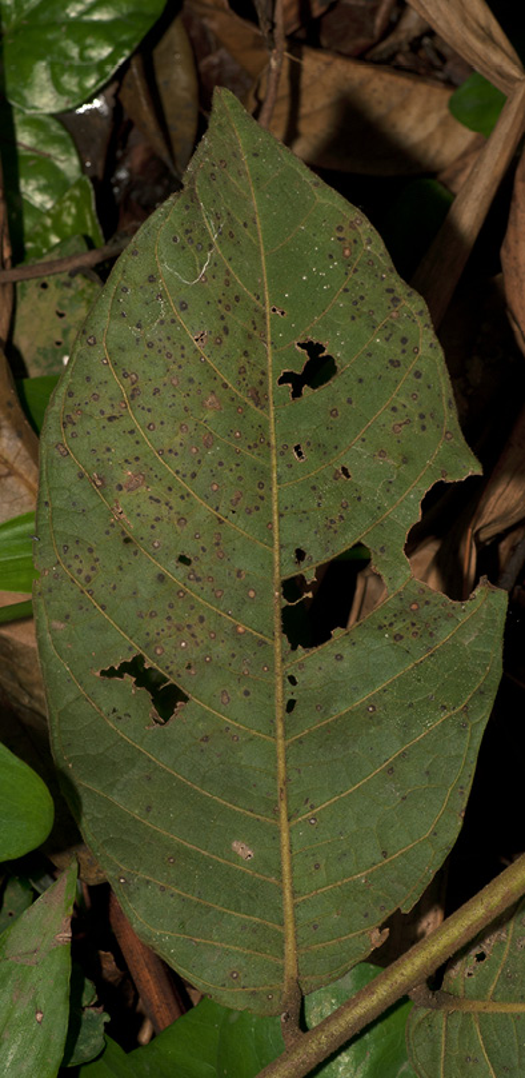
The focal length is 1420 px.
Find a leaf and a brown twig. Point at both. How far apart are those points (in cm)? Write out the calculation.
Leaf: pixel (211, 566), depth ≈ 21.5 cm
Brown twig: pixel (147, 973), depth ≈ 26.2 cm
Difference across the image ≈ 7.7 cm
Depth difference = 26.2 − 21.5 = 4.7 cm
Total distance = √(difference across the image² + depth difference²) = √(7.7² + 4.7²) = 9.0 cm
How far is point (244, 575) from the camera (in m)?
0.217
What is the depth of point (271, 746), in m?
0.219
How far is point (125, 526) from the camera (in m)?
0.214
